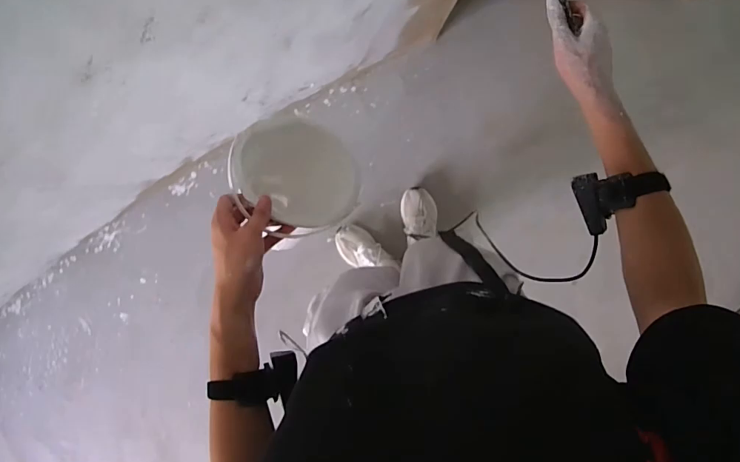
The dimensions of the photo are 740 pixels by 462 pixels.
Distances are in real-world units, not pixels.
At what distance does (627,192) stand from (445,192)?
104.2cm

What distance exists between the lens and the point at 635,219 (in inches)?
16.03

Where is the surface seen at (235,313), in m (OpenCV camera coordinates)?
(-0.143, 0.087, 0.461)

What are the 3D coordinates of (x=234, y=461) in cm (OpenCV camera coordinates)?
(-14.4, 23.4, 40.9)

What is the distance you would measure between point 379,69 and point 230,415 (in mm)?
1214

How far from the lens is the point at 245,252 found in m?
0.478

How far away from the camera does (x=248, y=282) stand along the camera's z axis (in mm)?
476

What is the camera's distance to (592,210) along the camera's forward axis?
1.511ft

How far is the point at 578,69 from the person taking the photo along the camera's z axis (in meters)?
0.430

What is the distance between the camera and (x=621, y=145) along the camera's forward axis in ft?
1.353

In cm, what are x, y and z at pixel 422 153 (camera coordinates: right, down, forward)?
(16.7, -25.0, 144.6)

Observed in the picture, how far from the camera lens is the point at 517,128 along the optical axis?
1436mm

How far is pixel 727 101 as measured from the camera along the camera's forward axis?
1303mm

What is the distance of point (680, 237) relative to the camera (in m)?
0.378
